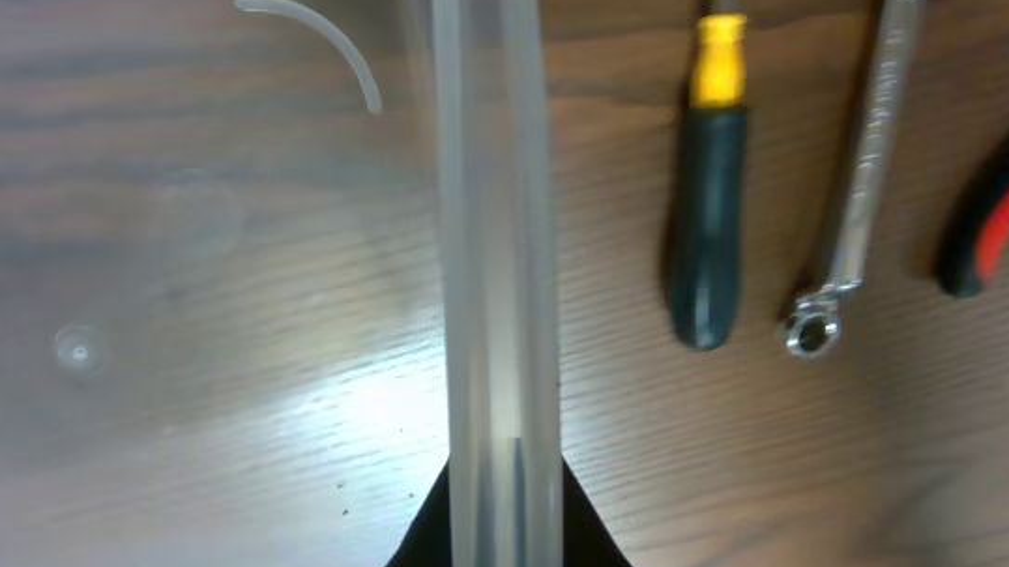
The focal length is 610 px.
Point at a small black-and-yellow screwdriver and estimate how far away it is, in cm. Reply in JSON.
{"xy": [714, 131], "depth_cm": 16.6}
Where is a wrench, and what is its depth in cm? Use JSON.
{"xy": [813, 320], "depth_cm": 21.0}
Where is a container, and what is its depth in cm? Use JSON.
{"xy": [197, 324], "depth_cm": 17.5}
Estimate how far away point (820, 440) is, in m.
0.241
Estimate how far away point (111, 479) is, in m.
0.189
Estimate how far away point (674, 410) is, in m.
0.221
